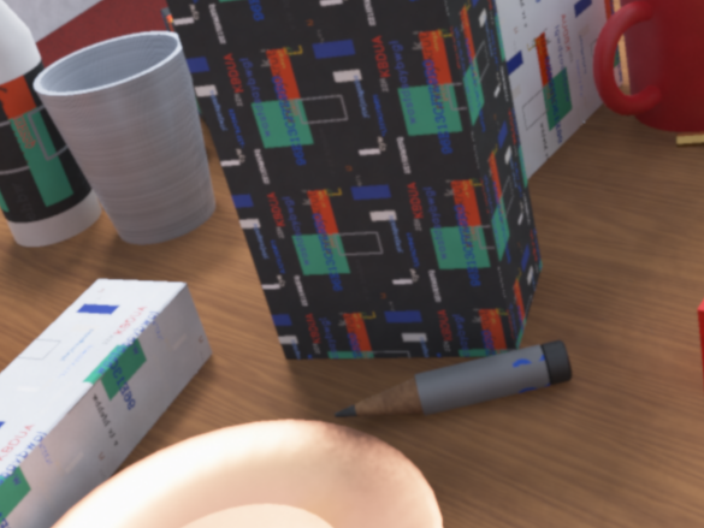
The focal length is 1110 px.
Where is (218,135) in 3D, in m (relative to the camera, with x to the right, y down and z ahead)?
(-0.048, -0.047, 0.405)

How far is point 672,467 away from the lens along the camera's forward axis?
1.151ft

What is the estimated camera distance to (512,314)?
0.416m

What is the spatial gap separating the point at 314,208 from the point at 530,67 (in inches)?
6.68

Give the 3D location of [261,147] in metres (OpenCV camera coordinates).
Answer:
(-0.033, -0.042, 0.402)

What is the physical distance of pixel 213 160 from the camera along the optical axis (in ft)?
2.145

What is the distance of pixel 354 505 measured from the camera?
358 mm

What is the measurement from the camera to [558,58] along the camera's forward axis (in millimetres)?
548

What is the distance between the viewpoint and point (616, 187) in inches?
20.23

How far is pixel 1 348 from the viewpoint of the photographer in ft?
1.713

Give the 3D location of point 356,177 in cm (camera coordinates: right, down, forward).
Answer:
(0.2, -3.1, 39.7)

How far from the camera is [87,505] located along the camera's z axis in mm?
384

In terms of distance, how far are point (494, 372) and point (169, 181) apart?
0.766 feet

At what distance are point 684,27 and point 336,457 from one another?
0.277m

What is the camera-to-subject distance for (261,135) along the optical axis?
0.399 m
